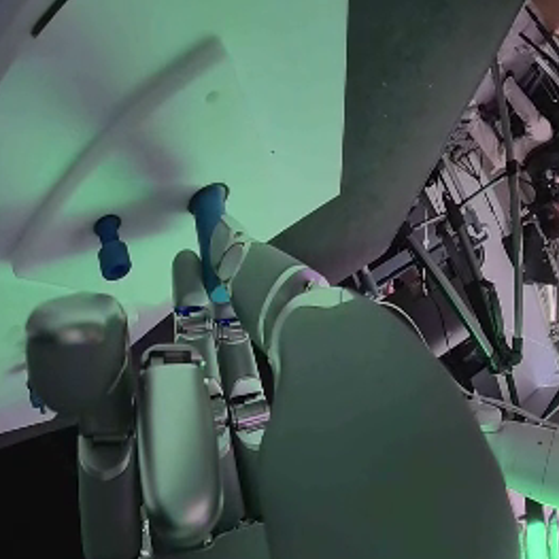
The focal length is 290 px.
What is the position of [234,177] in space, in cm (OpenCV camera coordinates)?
(-2.3, -4.3, 14.8)

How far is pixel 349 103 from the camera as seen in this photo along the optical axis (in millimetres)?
153

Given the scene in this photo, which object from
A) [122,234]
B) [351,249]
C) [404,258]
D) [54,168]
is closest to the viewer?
[54,168]

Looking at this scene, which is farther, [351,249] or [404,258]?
[404,258]

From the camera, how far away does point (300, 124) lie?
14.6 centimetres

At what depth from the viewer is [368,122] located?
0.179 m

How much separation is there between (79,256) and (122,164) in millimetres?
47

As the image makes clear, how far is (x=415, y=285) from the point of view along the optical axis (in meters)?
1.357

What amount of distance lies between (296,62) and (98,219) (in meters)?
0.097

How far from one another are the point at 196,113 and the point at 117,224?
51 millimetres

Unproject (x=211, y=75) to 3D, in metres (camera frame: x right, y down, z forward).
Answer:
(-0.024, -0.059, 0.093)

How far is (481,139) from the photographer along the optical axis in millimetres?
1889

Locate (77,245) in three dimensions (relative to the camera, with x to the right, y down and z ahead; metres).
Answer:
(-0.090, -0.016, 0.112)

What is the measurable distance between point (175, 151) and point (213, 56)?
34mm

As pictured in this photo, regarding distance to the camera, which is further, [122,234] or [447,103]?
[447,103]

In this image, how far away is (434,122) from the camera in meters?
0.218

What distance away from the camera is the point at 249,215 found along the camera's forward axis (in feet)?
0.624

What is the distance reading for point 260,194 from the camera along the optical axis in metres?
0.177

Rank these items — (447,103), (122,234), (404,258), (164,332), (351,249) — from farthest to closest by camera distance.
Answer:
(404,258), (351,249), (164,332), (447,103), (122,234)

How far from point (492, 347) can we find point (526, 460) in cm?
31.2

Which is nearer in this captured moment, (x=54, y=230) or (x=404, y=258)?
(x=54, y=230)

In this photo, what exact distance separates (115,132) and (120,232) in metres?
0.047

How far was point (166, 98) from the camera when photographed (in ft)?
0.293
